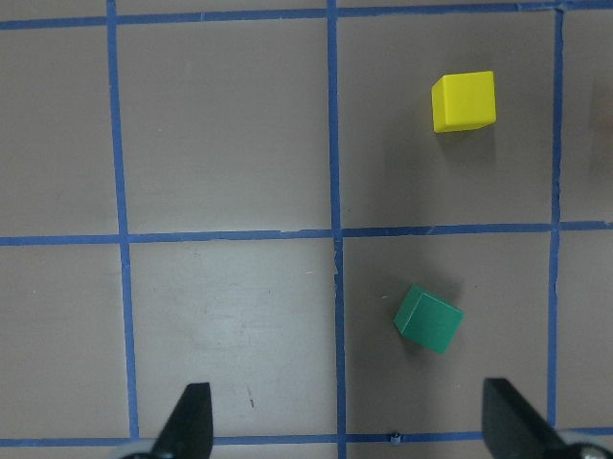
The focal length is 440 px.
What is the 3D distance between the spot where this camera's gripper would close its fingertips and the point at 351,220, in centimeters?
34.3

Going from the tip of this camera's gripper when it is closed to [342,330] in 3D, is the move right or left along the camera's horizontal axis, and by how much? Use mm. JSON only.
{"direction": "right", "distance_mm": 25}

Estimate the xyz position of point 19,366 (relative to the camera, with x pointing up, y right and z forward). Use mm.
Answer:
(-157, -336, 513)

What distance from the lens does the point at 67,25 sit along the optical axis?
48.4 centimetres

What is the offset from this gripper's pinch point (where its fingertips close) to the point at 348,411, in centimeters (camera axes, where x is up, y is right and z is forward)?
(-15.0, 3.3, 35.0)

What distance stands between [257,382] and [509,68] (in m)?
0.45

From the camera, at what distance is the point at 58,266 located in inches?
19.85

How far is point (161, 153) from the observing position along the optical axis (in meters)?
0.49

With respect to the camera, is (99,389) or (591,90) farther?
(99,389)

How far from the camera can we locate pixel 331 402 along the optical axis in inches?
20.07

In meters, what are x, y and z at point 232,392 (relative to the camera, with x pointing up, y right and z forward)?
(-0.186, -0.088, 0.511)

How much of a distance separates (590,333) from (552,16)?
0.35 metres

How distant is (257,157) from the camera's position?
0.49m

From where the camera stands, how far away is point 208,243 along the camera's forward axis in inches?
19.65

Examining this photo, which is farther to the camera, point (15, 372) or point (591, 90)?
point (15, 372)

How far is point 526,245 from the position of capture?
1.619ft

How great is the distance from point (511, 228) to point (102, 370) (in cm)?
49.2

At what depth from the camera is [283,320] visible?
504 millimetres

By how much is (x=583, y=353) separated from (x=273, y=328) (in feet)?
1.16

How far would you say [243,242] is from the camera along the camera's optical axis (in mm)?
499

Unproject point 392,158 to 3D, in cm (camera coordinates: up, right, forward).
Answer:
(8.1, 9.2, 48.9)

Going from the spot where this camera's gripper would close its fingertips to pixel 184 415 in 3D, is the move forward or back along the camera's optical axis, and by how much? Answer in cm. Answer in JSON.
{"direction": "back", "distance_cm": 3.7}

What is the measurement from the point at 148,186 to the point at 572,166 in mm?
468

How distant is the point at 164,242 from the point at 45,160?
0.527 feet
